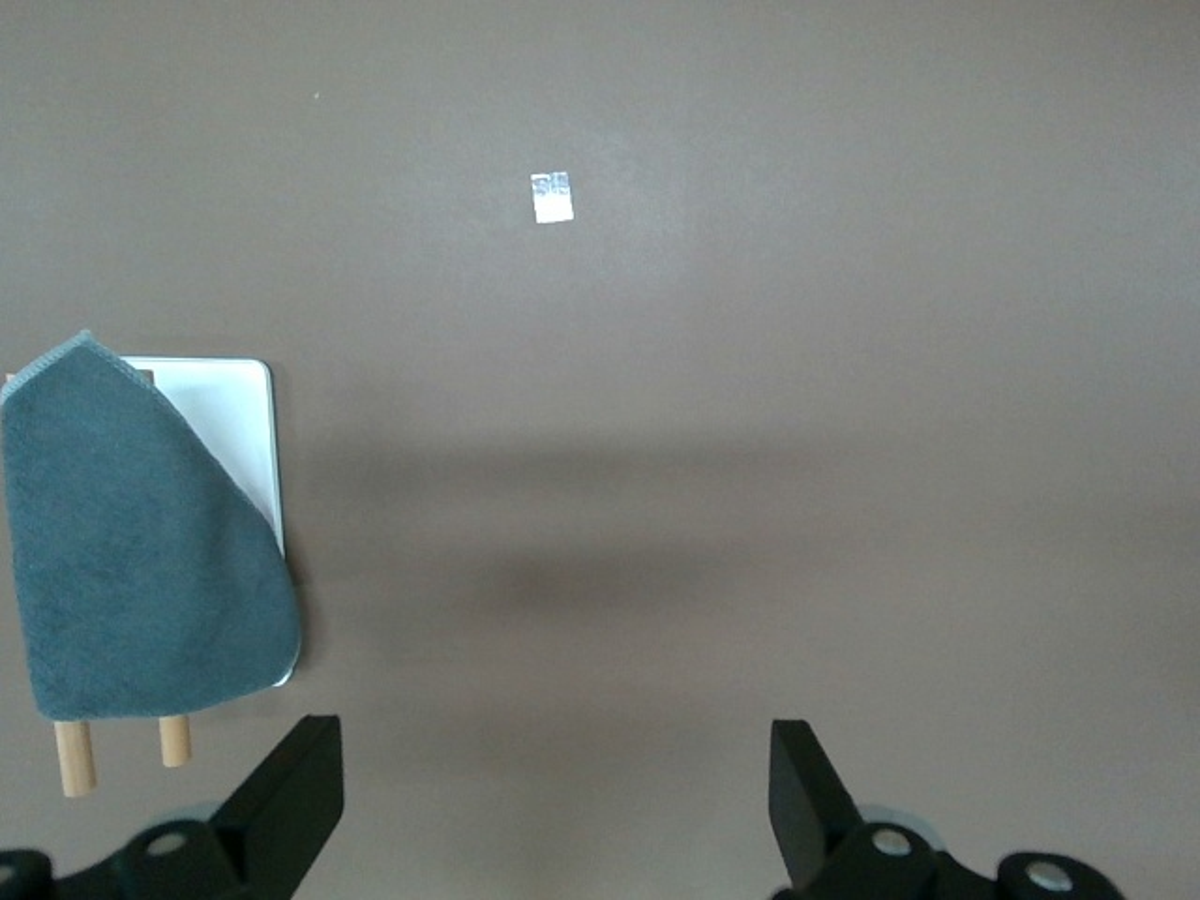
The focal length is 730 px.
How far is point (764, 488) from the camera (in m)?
0.523
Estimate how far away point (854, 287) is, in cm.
49.7
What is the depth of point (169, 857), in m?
0.100
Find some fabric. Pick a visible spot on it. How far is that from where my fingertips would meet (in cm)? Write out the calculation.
Where the fingertips would meet: pixel (560, 732), depth: about 16.4 cm
Fabric: pixel (156, 599), depth: about 41.4 cm
Ahead = object depth - fingertip depth = 41.4 - 16.4 = 25.0 cm
Right of the fingertips: about -24.8 cm
Down from the fingertips: about 1.9 cm
Distance = sqrt(ahead^2 + right^2 + down^2) = sqrt(25.0^2 + (-24.8)^2 + 1.9^2) = 35.3 cm
